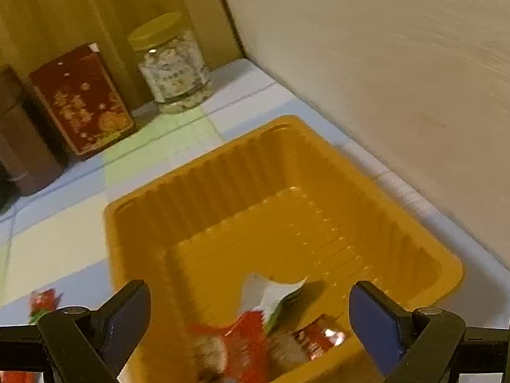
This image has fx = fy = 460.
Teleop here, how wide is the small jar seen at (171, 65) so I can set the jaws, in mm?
About 95 mm, judging by the image.

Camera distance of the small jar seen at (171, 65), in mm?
That's 658 mm.

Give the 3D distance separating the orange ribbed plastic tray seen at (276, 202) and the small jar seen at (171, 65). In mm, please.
They're about 314 mm apart.

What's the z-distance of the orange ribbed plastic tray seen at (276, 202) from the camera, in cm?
That's 45.5 cm.

